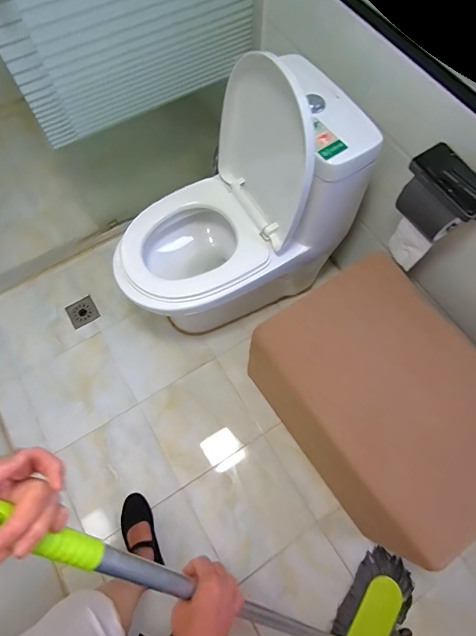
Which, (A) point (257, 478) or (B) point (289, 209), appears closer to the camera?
(B) point (289, 209)

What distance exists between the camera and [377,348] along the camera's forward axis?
46.61 inches

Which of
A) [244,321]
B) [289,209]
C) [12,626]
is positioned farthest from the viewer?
[244,321]

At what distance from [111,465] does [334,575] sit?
0.736 metres

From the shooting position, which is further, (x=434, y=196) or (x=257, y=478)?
(x=257, y=478)

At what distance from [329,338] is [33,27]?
1.095m

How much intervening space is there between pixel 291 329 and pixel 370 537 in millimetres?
689

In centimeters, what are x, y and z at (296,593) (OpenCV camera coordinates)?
(16.8, 78.8, 107.9)

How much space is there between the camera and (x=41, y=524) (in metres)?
0.316

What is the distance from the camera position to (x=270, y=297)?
1328mm

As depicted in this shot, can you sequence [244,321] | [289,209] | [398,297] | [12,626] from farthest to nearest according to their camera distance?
[244,321] → [398,297] → [289,209] → [12,626]

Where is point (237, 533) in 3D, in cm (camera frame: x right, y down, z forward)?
(-0.1, 63.1, 110.9)

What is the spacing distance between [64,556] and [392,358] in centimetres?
104.1

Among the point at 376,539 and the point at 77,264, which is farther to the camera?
the point at 77,264

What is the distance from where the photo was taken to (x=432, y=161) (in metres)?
0.774

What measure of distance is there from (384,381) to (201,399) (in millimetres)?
594

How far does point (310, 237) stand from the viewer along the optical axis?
3.371 feet

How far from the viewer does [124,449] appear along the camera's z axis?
47.14 inches

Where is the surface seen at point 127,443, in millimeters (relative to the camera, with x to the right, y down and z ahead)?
(-354, 400, 1206)

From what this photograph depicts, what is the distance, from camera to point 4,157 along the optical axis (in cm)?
159.9

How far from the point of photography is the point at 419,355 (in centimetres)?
112.2

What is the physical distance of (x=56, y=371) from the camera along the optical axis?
4.298 ft

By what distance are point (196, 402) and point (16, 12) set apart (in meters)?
1.075
